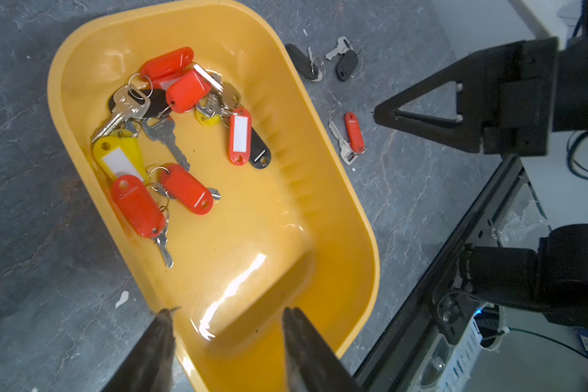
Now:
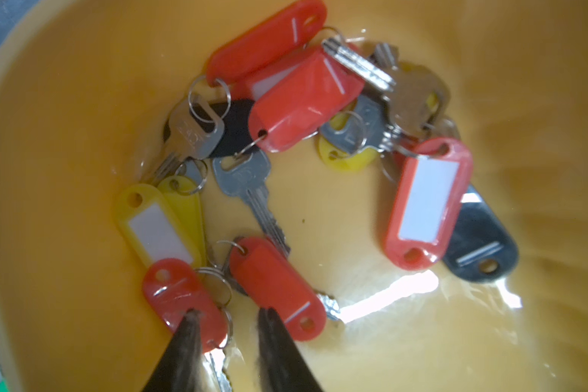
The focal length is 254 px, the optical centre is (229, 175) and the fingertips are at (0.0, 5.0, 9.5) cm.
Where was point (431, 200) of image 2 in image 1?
[242, 133]
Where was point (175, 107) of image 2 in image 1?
[117, 91]
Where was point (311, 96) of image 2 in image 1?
[192, 88]
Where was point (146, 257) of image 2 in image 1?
[113, 176]
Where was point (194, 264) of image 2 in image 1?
[139, 177]
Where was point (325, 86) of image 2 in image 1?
[197, 84]
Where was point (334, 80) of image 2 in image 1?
[200, 83]
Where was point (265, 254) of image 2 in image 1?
[179, 170]
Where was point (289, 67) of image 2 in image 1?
[178, 77]
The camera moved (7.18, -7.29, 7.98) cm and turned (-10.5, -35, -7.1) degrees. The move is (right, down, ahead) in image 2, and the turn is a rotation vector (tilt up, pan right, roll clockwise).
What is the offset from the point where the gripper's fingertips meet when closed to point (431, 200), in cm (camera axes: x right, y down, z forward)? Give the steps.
Same point in image 1: (242, 133)
Lens distortion: small
With the camera's turn undone = (242, 133) rotated by (10.5, 35, 7.1) degrees = (445, 77)
Disparity in y = 77 - 200 = -123 px
Pixels from centre = 77 - 175 = -98 px
Depth = (focal length × move down - pixels from centre × move ahead) / disparity = (254 × (-7.29) - (-98) × 7.98) / (-123) = (-1851.66 - (-782.04)) / (-123) = -1069.62 / (-123) = 8.7 cm
Right of the camera = (x - centre x) × depth / focal length = (431 - 229) × 8.7 / 254 = 6.9 cm
Down from the camera = (y - centre y) × depth / focal length = (200 - 175) × 8.7 / 254 = 0.9 cm
From the fingertips = (right, down, depth) - fingertips = (6.9, 0.9, 8.7) - (0.0, 5.0, 9.5) = (6.9, -4.1, -0.8) cm
Is that point where the fingertips would close? no
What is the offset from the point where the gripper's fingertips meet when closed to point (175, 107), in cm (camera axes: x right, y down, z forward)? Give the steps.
Same point in image 1: (117, 91)
Lens distortion: small
With the camera's turn undone = (117, 91) rotated by (10.5, 35, 7.1) degrees = (292, 37)
Disparity in x = 292 - 175 = 117 px
Pixels from centre = 292 - 229 = 63 px
Depth = (focal length × move right - pixels from centre × move ahead) / disparity = (254 × 7.18 - 63 × 7.98) / 117 = (1823.72 - 502.74) / 117 = 1320.98 / 117 = 11.3 cm
Right of the camera ≈ -2.4 cm
Down from the camera ≈ -2.8 cm
From the fingertips = (right, down, depth) - fingertips = (-2.4, -2.8, 11.3) - (0.0, 5.0, 9.5) = (-2.4, -7.8, 1.8) cm
Is that point where the fingertips would close? no
